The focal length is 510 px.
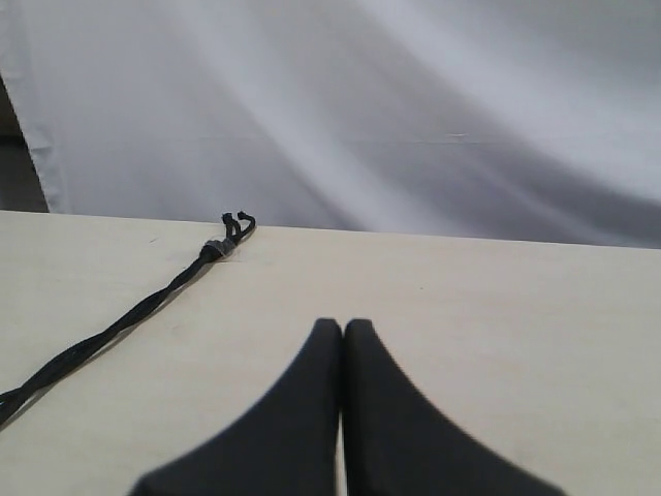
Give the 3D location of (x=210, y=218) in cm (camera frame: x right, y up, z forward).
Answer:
(-29.2, 2.3, 123.9)

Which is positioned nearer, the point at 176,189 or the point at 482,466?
the point at 482,466

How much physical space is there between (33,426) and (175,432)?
0.389ft

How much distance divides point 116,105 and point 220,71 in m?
0.28

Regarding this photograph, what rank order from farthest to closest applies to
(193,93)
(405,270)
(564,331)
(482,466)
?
(193,93), (405,270), (564,331), (482,466)

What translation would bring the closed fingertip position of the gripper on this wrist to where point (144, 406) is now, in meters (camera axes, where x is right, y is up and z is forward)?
(-0.158, -0.116, 0.311)

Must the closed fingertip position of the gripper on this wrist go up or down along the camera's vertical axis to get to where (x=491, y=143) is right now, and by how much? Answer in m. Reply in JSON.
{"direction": "up", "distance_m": 0.197}

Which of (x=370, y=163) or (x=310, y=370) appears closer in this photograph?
(x=310, y=370)

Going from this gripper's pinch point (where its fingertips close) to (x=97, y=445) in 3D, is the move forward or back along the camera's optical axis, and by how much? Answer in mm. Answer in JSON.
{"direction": "forward", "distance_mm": 272}

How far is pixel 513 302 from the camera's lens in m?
0.56

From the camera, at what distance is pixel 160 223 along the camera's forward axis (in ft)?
2.74

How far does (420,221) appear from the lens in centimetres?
108.5

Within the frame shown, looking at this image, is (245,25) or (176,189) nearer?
(245,25)

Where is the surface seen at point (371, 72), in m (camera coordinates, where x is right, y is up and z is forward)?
(0.081, 0.305, 1.005)

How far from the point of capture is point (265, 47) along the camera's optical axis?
3.408ft

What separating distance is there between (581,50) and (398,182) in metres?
0.41

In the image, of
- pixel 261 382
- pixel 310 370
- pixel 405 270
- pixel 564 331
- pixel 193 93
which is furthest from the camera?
pixel 193 93

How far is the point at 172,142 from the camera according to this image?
118.5 centimetres

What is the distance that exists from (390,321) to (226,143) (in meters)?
0.75

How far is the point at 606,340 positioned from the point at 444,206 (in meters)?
0.59

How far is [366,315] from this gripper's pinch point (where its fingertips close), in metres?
0.43

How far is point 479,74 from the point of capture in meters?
0.94

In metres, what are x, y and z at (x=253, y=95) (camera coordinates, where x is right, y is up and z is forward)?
(-0.165, 0.284, 1.094)

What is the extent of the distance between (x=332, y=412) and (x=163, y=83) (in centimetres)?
116.7

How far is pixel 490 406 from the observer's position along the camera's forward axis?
41.5 centimetres

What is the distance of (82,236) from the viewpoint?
800mm

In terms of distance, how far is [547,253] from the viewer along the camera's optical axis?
0.68 metres
